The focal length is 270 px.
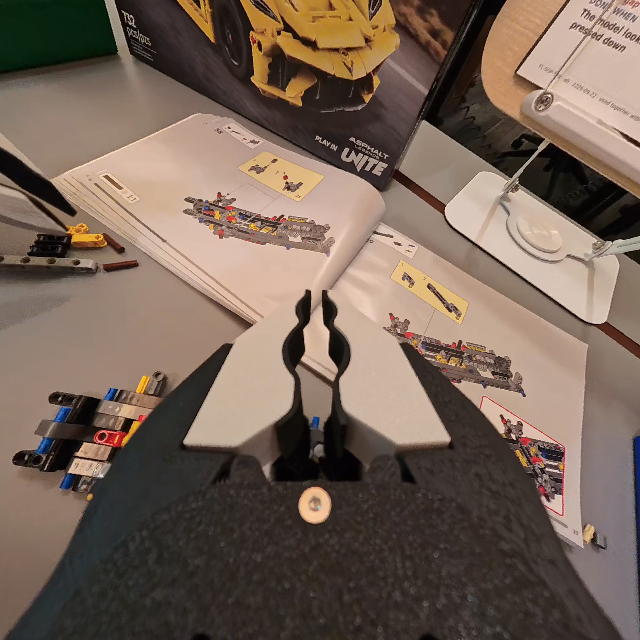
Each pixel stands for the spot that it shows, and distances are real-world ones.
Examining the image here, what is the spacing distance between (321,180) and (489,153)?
212.7 centimetres

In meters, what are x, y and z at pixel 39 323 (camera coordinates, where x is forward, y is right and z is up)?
(0.193, -0.202, -0.002)

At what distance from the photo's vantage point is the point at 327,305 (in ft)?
0.411

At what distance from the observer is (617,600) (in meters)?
0.187

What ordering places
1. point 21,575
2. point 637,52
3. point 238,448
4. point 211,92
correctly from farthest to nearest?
point 211,92 → point 637,52 → point 21,575 → point 238,448

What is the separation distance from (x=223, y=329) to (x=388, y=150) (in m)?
0.263

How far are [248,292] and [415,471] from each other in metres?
0.196

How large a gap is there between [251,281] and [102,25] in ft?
1.291

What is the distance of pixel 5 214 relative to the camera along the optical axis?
0.150 meters

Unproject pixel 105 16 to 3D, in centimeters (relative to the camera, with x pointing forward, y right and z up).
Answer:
(32.2, -25.7, 36.4)

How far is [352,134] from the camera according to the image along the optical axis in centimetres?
30.3

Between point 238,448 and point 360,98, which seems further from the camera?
point 360,98

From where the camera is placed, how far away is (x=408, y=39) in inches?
8.99

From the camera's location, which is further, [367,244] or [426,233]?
[426,233]

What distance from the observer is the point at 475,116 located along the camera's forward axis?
2028mm

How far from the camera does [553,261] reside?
339mm

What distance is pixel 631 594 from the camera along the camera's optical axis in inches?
7.50
